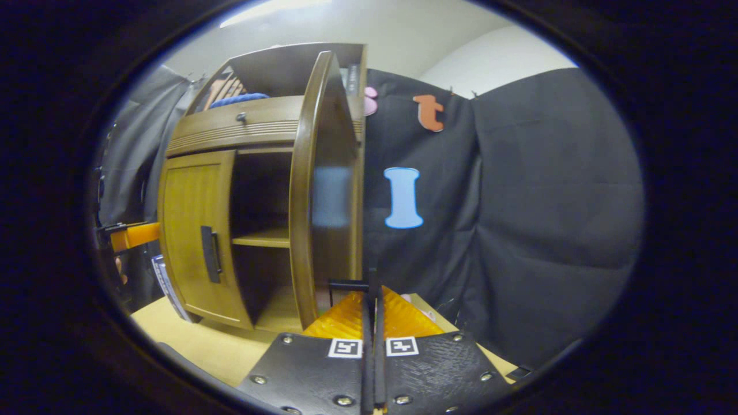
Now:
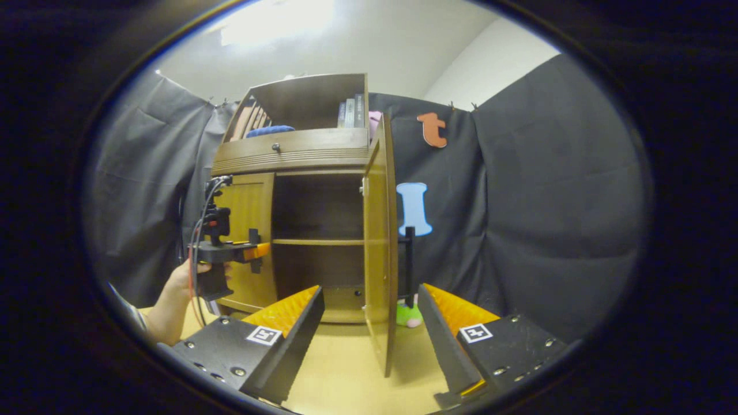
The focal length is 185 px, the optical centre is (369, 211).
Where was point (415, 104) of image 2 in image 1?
[412, 84]
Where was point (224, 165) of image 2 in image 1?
[181, 142]
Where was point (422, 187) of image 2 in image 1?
[414, 173]
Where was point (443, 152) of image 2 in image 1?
[439, 137]
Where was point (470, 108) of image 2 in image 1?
[470, 96]
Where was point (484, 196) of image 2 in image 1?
[477, 189]
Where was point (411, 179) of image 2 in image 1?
[402, 163]
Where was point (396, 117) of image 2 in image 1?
[390, 95]
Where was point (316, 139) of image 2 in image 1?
[291, 107]
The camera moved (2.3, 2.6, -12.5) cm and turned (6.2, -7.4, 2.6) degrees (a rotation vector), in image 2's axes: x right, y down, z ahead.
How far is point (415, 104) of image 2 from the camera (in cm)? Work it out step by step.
In image 1: (412, 84)
Lens distortion: too large to triangulate
Depth by eye ≈ 97.6 cm
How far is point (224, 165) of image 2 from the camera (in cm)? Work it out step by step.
In image 1: (181, 142)
Lens distortion: too large to triangulate
Depth by eye ≈ 46.3 cm
